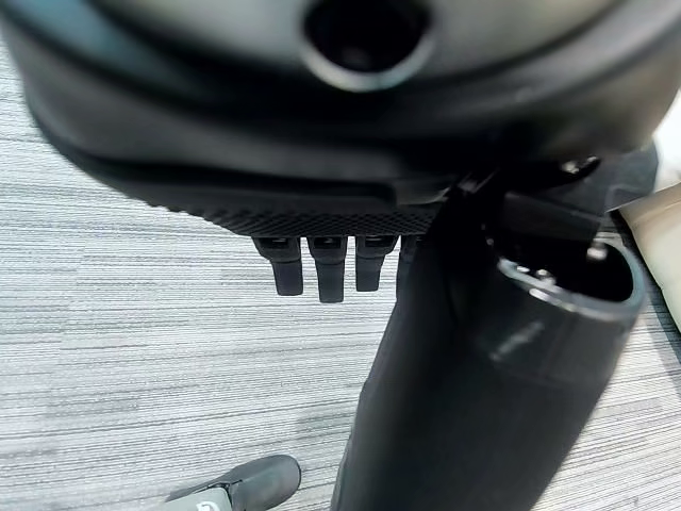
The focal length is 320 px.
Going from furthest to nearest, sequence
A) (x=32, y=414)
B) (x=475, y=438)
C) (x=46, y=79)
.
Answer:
(x=32, y=414) > (x=475, y=438) > (x=46, y=79)

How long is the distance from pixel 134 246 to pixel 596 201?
26.40 inches

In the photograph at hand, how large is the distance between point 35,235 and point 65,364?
229 mm

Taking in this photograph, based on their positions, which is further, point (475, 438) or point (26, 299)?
point (26, 299)

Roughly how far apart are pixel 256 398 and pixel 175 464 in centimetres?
13.8

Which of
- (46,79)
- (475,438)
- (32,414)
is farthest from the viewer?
(32,414)

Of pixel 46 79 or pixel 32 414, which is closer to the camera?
pixel 46 79

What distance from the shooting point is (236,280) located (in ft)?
1.95

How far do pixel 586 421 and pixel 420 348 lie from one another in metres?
0.04

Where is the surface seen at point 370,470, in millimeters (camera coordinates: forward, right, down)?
(91, 4, 57)

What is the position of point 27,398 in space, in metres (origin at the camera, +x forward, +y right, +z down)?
(0.441, -0.460, 0.184)

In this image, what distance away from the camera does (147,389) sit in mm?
487

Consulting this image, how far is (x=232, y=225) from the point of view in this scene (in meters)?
0.08

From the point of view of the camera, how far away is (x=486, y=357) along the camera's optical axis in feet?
0.20

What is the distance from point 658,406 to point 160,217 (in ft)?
3.98

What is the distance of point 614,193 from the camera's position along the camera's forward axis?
68mm

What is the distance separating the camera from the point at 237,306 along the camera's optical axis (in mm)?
573

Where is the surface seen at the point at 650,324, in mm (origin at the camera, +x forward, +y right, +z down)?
(876, 808, 156)

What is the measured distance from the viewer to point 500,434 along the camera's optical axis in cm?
6.5

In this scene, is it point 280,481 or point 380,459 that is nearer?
point 380,459

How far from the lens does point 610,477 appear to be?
0.68 meters

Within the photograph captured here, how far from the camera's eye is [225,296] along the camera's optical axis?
0.57 meters

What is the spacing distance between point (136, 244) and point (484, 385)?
2.161ft
